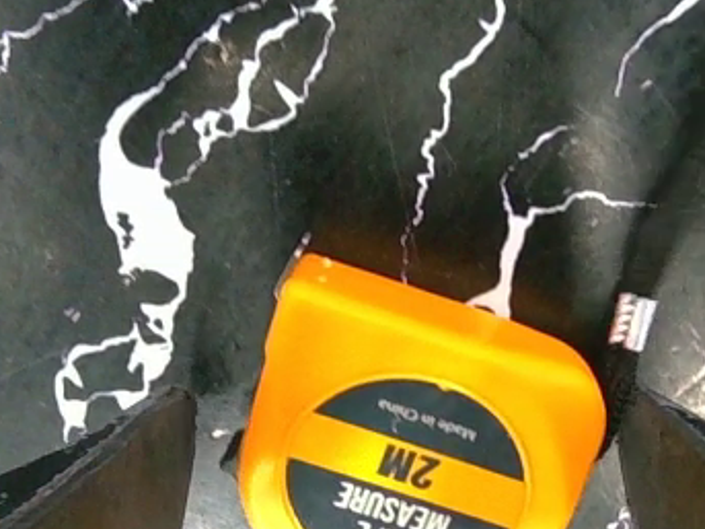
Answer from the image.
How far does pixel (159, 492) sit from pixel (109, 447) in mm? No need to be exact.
19 mm
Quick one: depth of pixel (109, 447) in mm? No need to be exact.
114 mm
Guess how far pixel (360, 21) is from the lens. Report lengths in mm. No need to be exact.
132 mm
